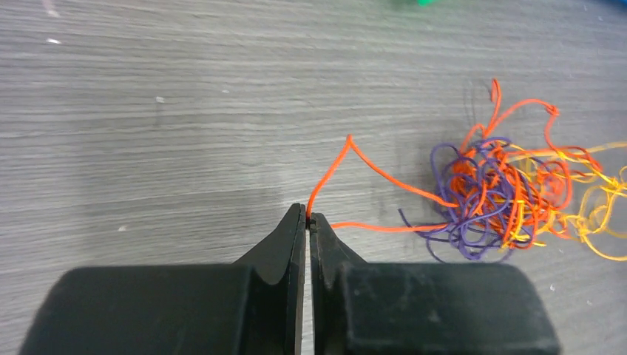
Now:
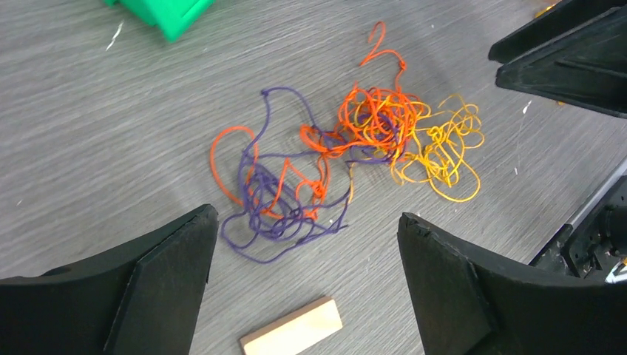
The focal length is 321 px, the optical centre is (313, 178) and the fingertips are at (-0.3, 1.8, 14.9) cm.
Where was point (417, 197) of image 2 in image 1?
[559, 255]
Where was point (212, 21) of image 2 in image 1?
[444, 5]
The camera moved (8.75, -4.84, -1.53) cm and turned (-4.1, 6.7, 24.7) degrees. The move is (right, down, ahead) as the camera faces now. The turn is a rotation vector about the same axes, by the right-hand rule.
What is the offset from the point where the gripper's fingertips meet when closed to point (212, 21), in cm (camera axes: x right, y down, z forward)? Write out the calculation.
In image 1: (444, 5)
Lens distortion: small
Corrected for the turn = (444, 5) rotated by (4.1, -6.7, -24.7) degrees = (319, -53)
Shift in x = 319 - 212 = 107 px
Pixels from centre = 319 - 313 = 6 px
Depth = (focal length * move right - pixels from centre * move ahead) / shift = (321 * 8.75 - 6 * (-1.53)) / 107 = (2808.75 - (-9.18)) / 107 = 2817.93 / 107 = 26.3 cm
Right of the camera ≈ -8.4 cm
Down from the camera ≈ -13.1 cm
From the fingertips = (right, down, depth) - fingertips = (-8.4, -13.1, 26.3) - (-0.3, 1.8, 14.9) = (-8.1, -14.9, 11.4) cm
Is that point where the fingertips would close? no
